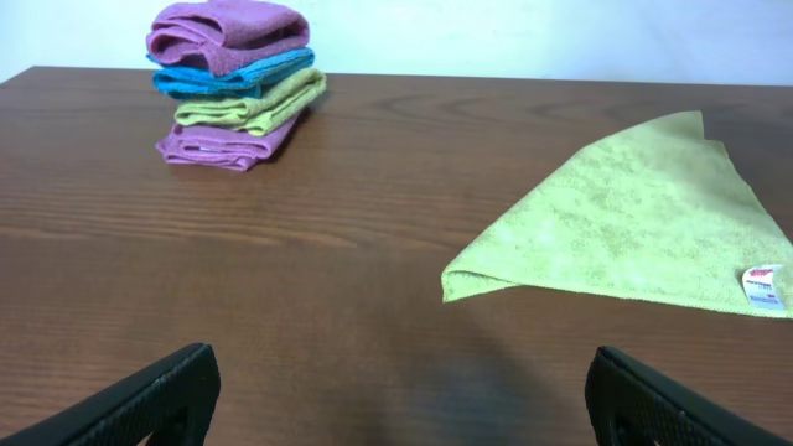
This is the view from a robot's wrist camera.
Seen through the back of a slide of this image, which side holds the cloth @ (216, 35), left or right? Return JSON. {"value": "right"}
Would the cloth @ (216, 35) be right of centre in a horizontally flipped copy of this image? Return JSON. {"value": "yes"}
